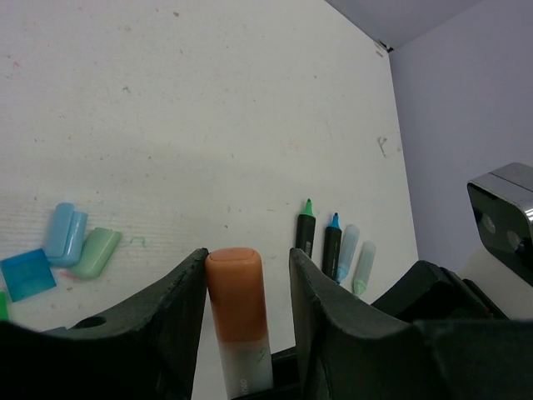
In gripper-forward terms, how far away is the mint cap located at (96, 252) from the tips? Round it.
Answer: around 6 centimeters
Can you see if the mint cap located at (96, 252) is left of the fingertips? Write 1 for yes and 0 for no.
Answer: 1
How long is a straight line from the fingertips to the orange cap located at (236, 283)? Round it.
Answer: around 2 centimeters
